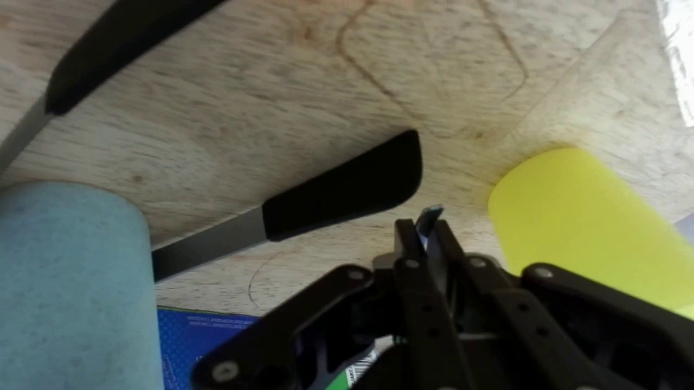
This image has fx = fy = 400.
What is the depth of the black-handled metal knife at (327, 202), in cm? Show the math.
Actual size ≈ 10.9 cm
Edges: (184, 271), (421, 158)
Apparent size = √((421 - 184)² + (271 - 158)²) = 263 px
Distance = focal length × actual size / apparent size = 400 × 10.9 / 263 = 16.6 cm
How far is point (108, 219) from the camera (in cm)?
14.0
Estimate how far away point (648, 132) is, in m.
0.193
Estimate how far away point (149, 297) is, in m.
0.143
